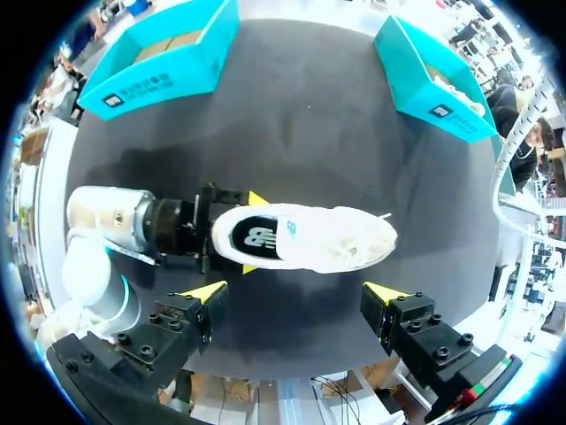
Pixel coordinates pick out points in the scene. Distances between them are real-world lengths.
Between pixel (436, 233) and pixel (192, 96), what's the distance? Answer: About 64.4cm.
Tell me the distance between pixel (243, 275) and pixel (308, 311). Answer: About 13.9cm.
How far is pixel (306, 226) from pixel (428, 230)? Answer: About 32.5cm.
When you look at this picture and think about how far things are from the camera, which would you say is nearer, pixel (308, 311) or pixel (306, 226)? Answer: Pixel (306, 226).
